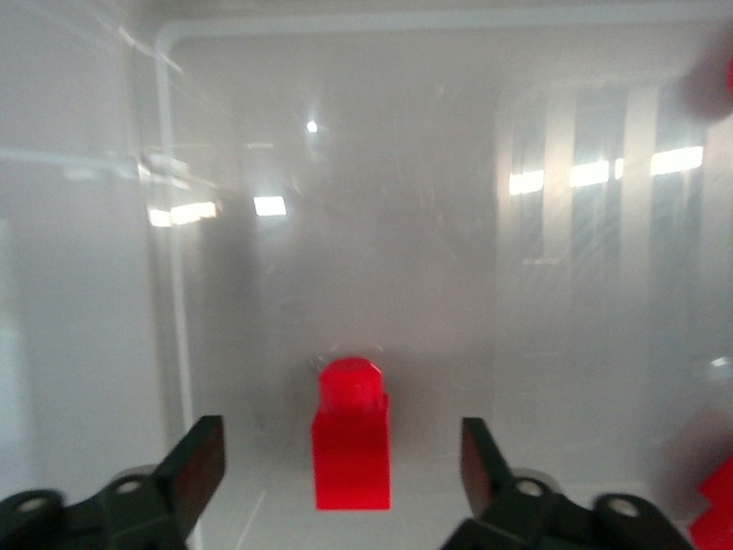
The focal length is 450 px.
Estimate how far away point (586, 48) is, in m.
0.183
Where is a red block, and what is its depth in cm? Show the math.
Location: (349, 454)
Edge pixels: (348, 358), (352, 510)
Size in pixels = √((352 − 348)² + (510 − 358)²) = 152 px
True size ≈ 6.2 cm
Distance from the camera = focal length × true size ÷ size in pixels = 450 × 6.2 ÷ 152 = 18.4 cm
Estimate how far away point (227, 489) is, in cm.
22.1
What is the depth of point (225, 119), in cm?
19.5
